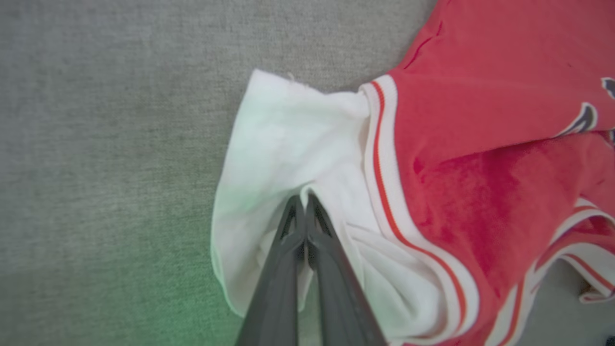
depth reading for point 151,122 (millimetres): 94
dist point 540,62 to point 314,14 (millimetres): 146
depth to point 134,229 (millimetres): 89
point 314,14 z-depth (millimetres): 113
point 562,323 to point 90,88 straight line (millimetres): 274
point 90,88/point 562,323 farther from lens: point 562,323
